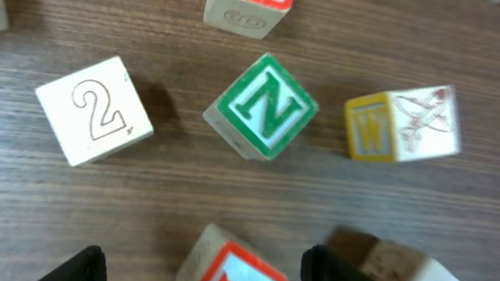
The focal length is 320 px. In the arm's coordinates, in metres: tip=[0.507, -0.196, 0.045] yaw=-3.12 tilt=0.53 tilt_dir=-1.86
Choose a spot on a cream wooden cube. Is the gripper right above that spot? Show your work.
Cream wooden cube: pixel (249, 0)
Spot straight below the gripper: (189, 231)
Gap right in the image ≈ 0.017 m
Gap up in the image ≈ 0.092 m
Image right, in the arm's axes = (cos(yaw), sin(yaw)) = (cos(-3.12), sin(-3.12)) = (-1.000, -0.022)
Image up, in the arm's axes = (-sin(yaw), cos(yaw)) = (0.022, -1.000)
Move = gap right × image right + gap up × image up = 0.017 × (-1.000, -0.022) + 0.092 × (0.022, -1.000) = (-0.015, -0.092) m
Goal = tip + move = (0.507, -0.196) + (-0.015, -0.092) = (0.492, -0.288) m
Distance to move = √((-0.015)² + (-0.092)²) = 0.093 m
Lined up (within 0.02 m)? 0.093 ≥ 0.02, so no
